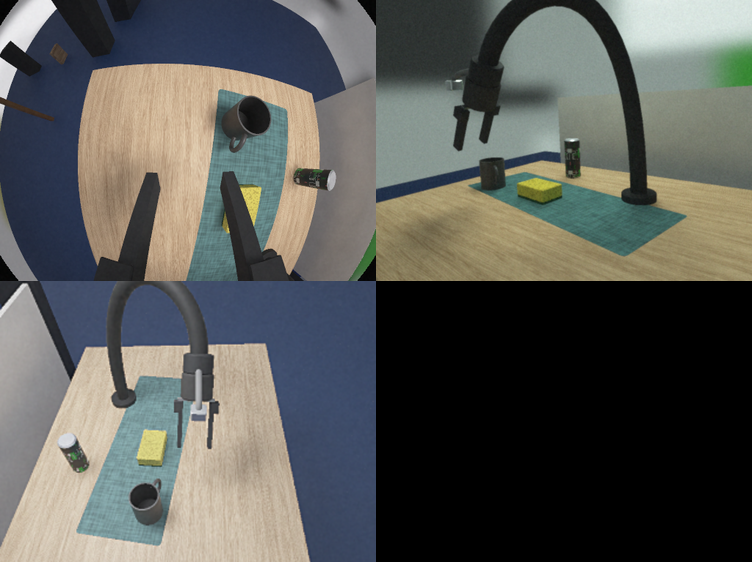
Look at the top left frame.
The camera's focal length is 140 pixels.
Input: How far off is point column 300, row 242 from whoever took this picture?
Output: 301 millimetres
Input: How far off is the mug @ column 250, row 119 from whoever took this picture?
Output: 306 millimetres
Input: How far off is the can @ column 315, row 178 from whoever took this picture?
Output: 232 millimetres
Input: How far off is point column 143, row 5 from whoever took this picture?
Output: 1425 millimetres
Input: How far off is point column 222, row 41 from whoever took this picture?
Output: 1427 millimetres
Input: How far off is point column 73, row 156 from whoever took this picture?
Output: 1128 millimetres
